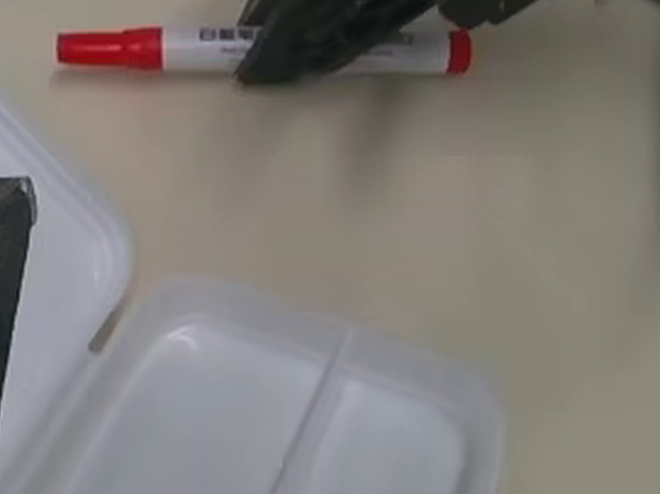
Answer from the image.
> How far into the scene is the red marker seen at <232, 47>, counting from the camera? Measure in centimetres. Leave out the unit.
29.3
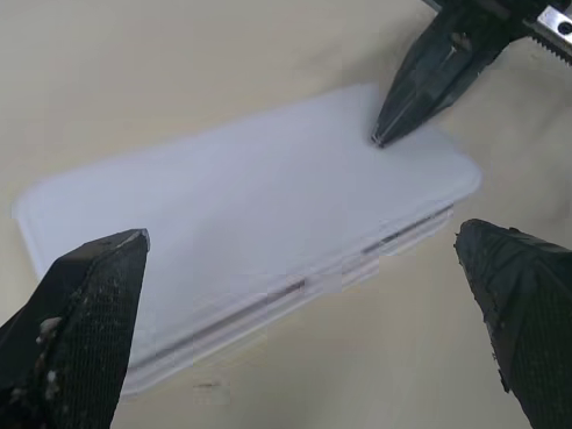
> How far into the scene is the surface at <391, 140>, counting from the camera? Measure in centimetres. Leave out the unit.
22.1
